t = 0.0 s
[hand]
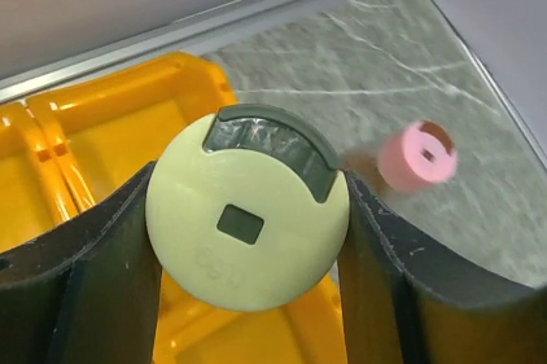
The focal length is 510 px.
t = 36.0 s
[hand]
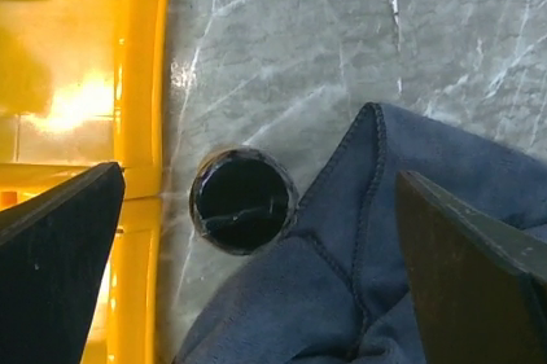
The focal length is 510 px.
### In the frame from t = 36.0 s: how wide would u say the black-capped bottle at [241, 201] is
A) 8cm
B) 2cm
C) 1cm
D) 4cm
D)

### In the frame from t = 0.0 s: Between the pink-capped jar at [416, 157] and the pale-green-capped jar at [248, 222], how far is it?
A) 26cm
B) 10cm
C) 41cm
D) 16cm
A)

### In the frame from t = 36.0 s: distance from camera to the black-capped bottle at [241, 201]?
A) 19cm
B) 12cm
A)

